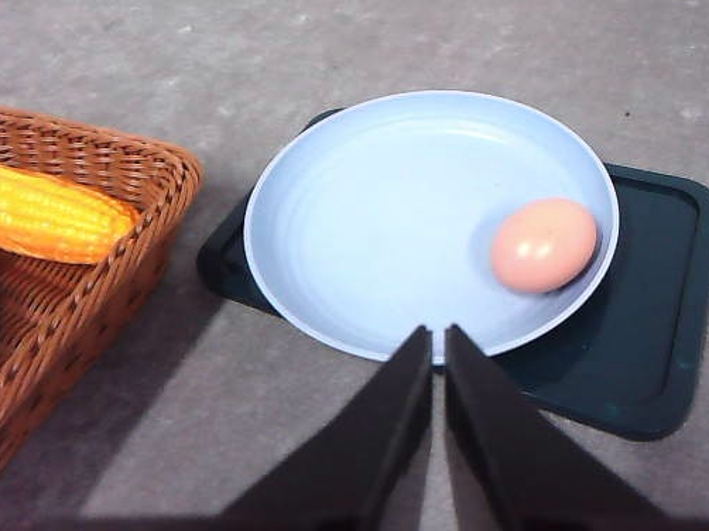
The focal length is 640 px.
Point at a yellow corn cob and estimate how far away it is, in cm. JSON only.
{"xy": [43, 213], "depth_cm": 33.0}
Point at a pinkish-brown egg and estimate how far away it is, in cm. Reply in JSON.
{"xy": [544, 243], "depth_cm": 30.1}
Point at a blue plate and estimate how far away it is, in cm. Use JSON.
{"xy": [380, 221], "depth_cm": 36.5}
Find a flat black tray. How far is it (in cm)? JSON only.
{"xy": [663, 291], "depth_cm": 32.4}
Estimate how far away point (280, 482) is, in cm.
7.1
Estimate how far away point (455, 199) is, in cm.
37.5
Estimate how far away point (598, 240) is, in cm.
32.3
